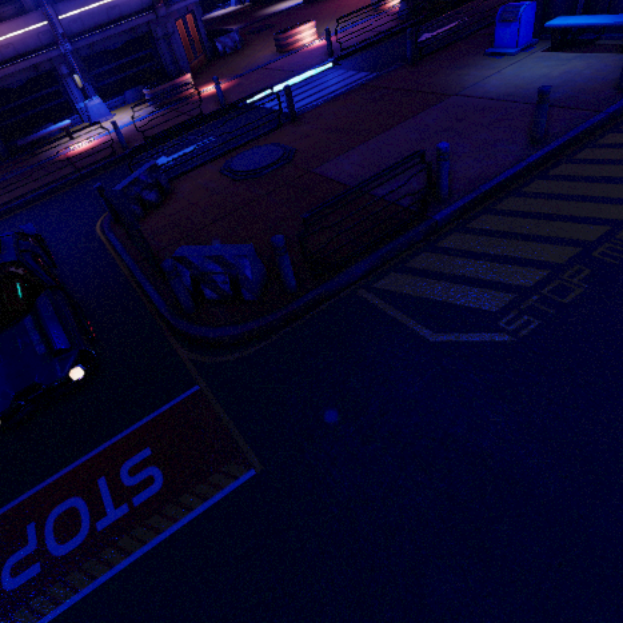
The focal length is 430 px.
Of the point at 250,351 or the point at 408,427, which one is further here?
the point at 250,351

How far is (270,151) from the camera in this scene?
12045mm

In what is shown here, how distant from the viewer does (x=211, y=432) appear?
570cm

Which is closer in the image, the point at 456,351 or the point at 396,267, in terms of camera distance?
the point at 456,351

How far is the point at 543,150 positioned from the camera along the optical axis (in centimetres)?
922

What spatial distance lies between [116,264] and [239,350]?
15.7 ft

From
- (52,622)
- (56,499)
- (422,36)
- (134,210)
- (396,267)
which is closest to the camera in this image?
(52,622)

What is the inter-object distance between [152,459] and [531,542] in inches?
173

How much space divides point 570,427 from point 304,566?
10.6ft

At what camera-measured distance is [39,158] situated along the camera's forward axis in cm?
1759

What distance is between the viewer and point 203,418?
591 centimetres

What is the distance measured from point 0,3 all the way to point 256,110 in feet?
40.8

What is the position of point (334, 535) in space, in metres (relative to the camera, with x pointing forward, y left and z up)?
(4.50, -0.21, -2.35)

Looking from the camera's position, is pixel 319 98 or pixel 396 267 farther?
pixel 319 98

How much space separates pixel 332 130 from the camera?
1252 centimetres

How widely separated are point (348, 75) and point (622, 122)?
1018 cm

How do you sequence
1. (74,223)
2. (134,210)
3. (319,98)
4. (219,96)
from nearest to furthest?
(134,210) → (74,223) → (319,98) → (219,96)

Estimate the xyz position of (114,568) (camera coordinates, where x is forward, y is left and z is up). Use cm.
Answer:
(455, 224, -291)

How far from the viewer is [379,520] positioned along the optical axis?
454 cm

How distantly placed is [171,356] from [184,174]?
7419mm

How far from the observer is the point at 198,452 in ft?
18.0

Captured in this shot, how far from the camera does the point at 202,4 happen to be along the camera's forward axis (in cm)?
5311

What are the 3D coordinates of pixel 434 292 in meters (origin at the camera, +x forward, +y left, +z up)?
(6.98, -1.88, 0.29)
